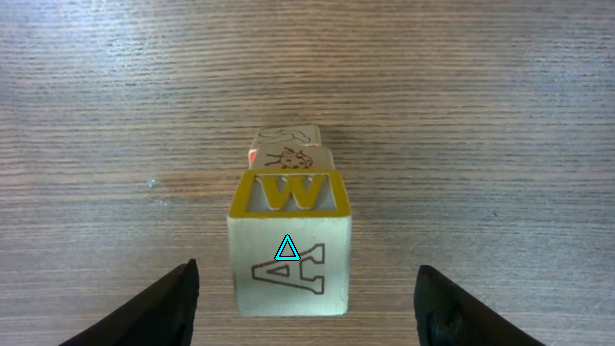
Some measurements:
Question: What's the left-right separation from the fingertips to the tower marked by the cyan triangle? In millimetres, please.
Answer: left by 4

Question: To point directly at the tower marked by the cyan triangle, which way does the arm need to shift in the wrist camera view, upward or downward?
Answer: up

